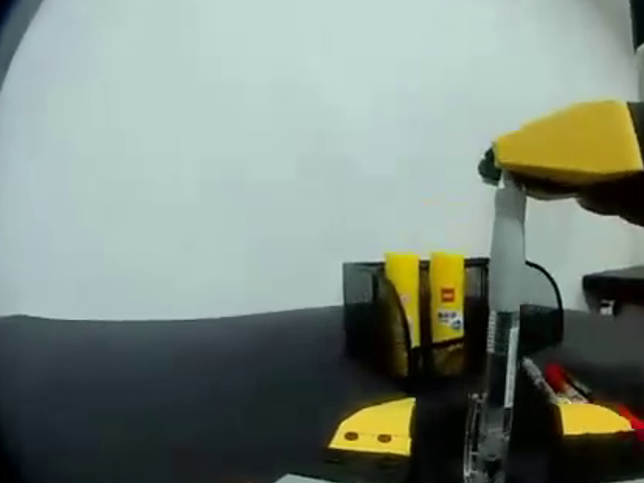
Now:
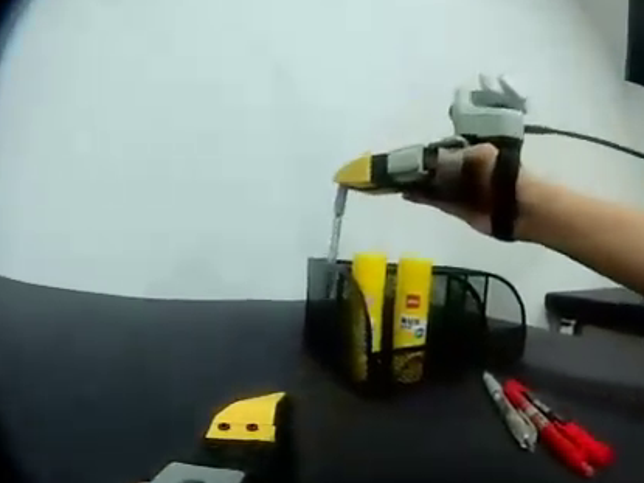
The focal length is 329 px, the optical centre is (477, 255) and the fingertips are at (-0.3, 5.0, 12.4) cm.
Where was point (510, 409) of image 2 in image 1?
[551, 393]
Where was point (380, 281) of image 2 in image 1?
[414, 279]
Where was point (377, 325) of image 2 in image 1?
[415, 321]
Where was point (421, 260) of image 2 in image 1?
[451, 254]
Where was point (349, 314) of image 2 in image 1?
[387, 313]
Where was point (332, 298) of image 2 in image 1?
[369, 300]
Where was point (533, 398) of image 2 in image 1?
[573, 381]
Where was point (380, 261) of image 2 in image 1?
[413, 259]
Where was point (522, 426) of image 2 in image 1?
[563, 409]
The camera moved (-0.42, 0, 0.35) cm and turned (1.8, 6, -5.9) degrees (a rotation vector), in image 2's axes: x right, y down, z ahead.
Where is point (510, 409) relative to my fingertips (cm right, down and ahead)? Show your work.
Same point in image 1: (551, 393)
Lens distortion: too large to triangulate
Depth ≈ 22.7 cm
Right of the camera ≈ 2.5 cm
Down from the camera ≈ 11.5 cm
Offset = (right, down, depth) - fingertips = (2.5, 11.5, 22.7) - (-0.3, 5.0, 12.4) = (2.8, 6.5, 10.3) cm
If I closed now, would that point be between the fingertips? no
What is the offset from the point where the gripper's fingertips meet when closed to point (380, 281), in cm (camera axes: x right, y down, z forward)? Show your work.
Same point in image 1: (414, 279)
Lens distortion: small
Corrected for the turn = (414, 279) rotated by (-1.8, -6, 5.9) degrees = (374, 282)
Parallax in x = 374 - 380 = -6 px, too small to triangulate
Depth ≈ 26.8 cm
Right of the camera ≈ -8.1 cm
Down from the camera ≈ 2.2 cm
Offset = (right, down, depth) - fingertips = (-8.1, 2.2, 26.8) - (-0.3, 5.0, 12.4) = (-7.8, -2.8, 14.4) cm
If I closed now, would that point be between the fingertips? no
